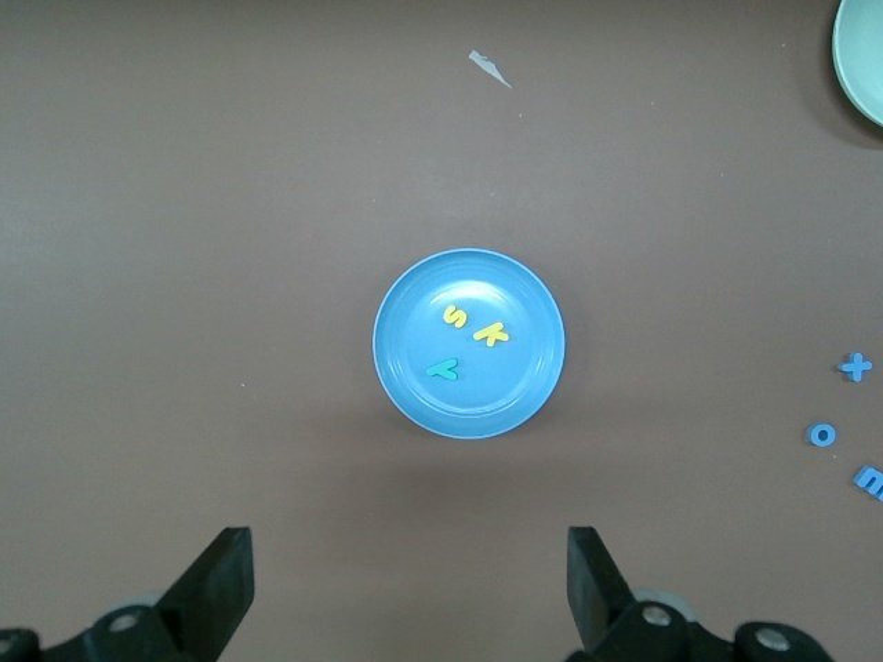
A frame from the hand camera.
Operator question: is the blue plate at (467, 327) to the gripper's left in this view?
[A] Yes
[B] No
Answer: B
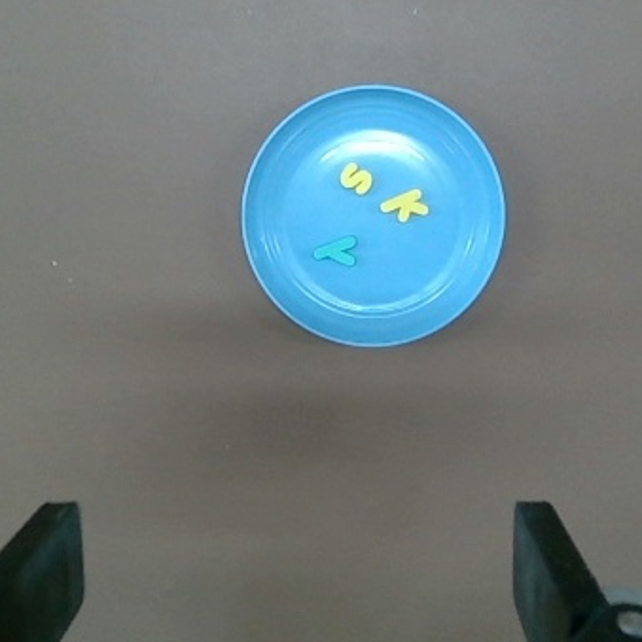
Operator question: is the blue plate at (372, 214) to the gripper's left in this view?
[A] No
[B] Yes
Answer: A
